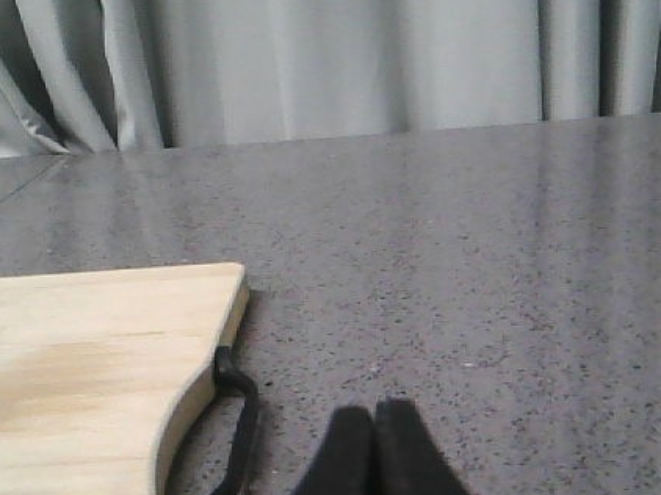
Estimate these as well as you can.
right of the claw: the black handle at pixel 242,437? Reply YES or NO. NO
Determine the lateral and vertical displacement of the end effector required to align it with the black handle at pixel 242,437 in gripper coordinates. 1.8 inches to the left; 3.3 inches down
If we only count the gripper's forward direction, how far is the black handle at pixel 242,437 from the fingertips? roughly 5.1 inches
